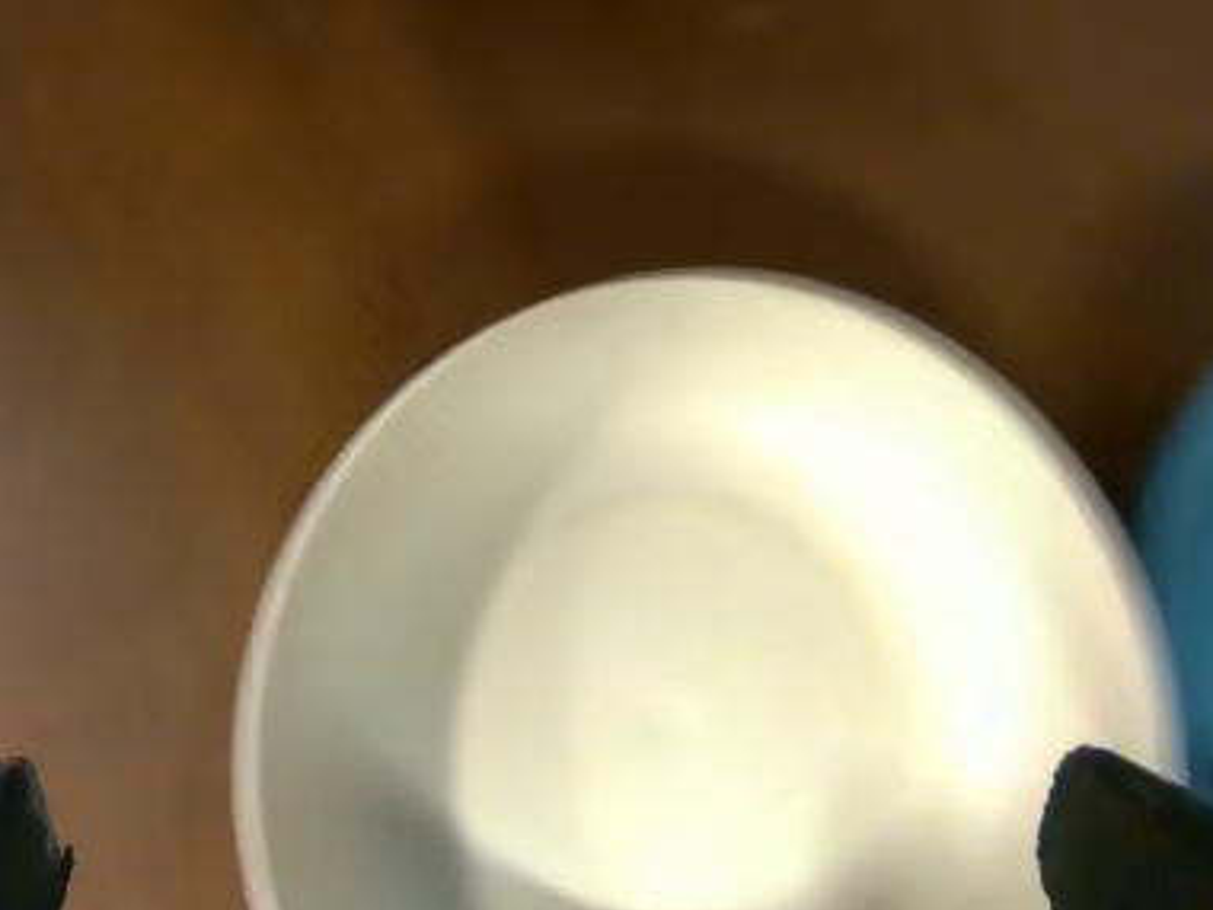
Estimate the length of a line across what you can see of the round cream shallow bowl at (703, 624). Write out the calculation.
Physical size ≈ 19.3 cm
Edge pixels: (250, 644), (1160, 644)
Size in pixels = 1160 − 250 = 910 px
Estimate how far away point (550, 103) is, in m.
0.290
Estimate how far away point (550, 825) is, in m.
0.249
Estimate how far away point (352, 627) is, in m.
0.227
